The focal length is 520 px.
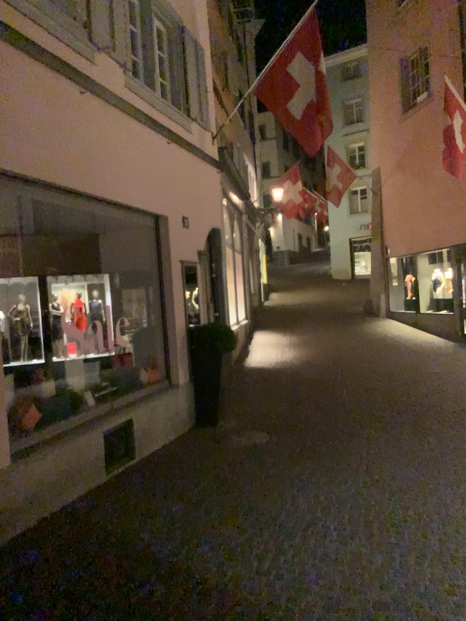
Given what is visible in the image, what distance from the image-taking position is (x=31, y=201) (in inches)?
173

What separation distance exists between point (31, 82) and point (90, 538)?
3469 millimetres

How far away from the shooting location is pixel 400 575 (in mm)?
3293

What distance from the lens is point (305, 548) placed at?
358 cm

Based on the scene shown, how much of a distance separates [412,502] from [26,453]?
10.4 feet

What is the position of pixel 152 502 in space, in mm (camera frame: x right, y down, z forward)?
(-649, 1631, 4277)

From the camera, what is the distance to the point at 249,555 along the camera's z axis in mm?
3453

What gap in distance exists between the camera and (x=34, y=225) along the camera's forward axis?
4.68 m

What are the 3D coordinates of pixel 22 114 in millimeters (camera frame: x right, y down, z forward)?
(-1611, -1455, 3992)

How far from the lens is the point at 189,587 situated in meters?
3.06

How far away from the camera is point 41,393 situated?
4.58m

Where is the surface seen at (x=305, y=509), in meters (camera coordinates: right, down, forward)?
(0.60, 1.66, 4.20)

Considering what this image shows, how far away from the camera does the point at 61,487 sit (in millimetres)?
4230

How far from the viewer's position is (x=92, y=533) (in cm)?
371
